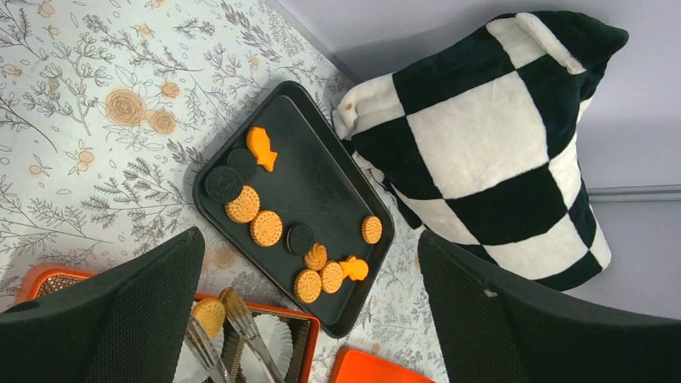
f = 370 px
Is a leftward sweep from the image centre the one that risks meeting the dark cookie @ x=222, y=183? Answer: Yes
As the camera sees it, are both 'the gripper isn't left of the dark cookie' and 'the dark cookie isn't right of the gripper' true? Answer: Yes
